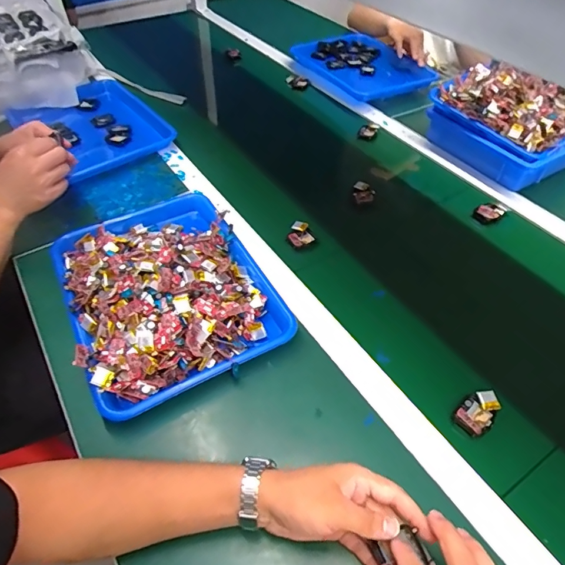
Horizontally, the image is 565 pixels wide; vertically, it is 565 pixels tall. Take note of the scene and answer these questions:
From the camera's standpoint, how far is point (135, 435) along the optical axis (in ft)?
1.547

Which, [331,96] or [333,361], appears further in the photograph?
[331,96]

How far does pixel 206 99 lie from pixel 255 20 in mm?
309

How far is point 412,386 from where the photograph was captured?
22.20 inches

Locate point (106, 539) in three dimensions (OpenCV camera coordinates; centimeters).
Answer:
(-15.0, 21.9, 36.3)

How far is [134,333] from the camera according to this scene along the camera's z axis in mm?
502

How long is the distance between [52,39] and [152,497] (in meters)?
0.905

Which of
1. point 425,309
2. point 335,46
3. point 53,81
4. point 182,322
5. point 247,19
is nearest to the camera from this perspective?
point 182,322

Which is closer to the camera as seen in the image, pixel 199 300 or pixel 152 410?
pixel 152 410

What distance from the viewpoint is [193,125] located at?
154.1cm

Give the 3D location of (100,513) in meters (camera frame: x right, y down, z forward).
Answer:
(-0.153, 0.194, 0.359)

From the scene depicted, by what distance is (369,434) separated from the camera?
469 mm

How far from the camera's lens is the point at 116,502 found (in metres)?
0.365

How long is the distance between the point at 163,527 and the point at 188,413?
13.1 centimetres

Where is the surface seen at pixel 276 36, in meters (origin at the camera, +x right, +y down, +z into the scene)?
(-0.020, -0.875, 1.519)

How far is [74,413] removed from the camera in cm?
62.8

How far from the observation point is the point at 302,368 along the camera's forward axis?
0.509m

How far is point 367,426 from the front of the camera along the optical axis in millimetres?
473

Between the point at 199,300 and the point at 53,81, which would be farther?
the point at 53,81

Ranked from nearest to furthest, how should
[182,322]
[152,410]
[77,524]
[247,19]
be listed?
[77,524] < [152,410] < [182,322] < [247,19]

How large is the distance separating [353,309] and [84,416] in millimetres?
422

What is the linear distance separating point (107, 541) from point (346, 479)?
211 millimetres

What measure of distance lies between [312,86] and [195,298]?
69.1cm
